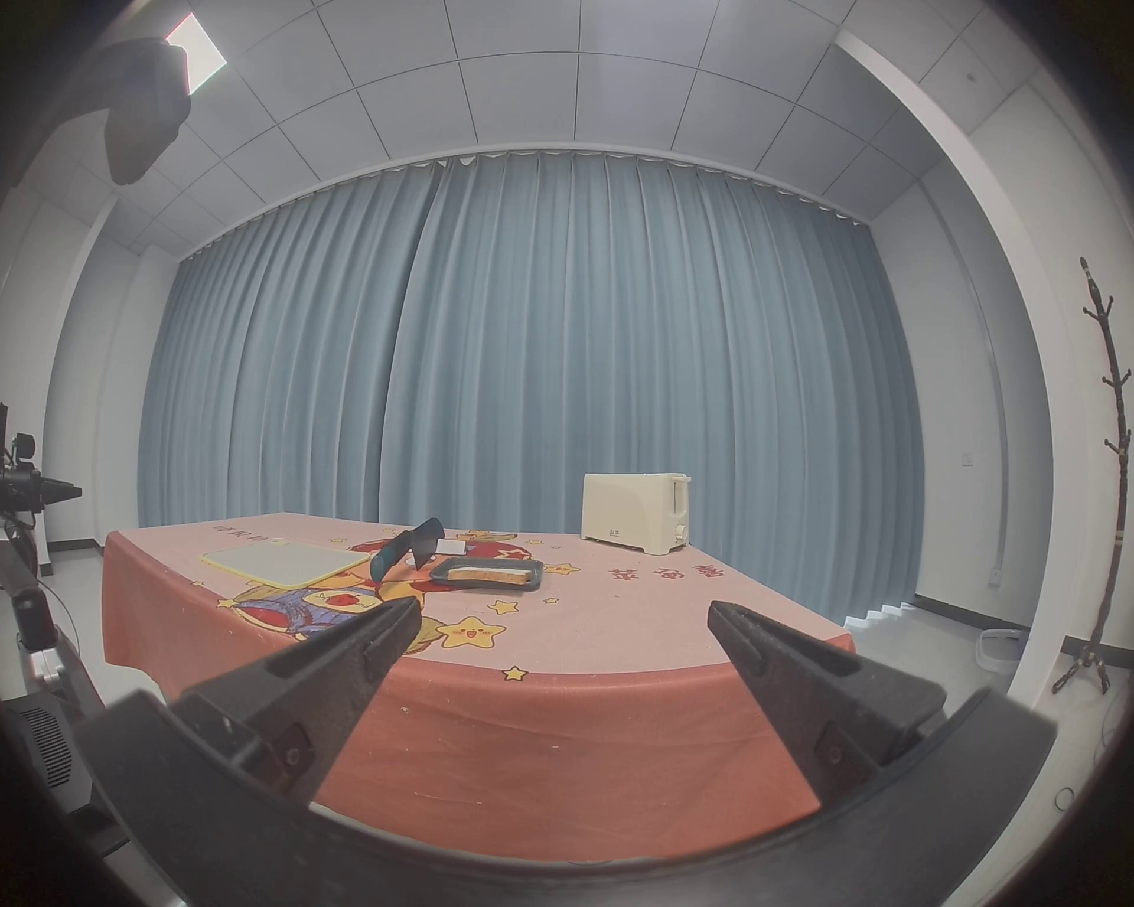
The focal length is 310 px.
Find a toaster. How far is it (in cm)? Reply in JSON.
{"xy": [635, 508], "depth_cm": 60.2}
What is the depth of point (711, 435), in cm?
130.0
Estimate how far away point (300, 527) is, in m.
0.599
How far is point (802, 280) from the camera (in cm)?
134.4
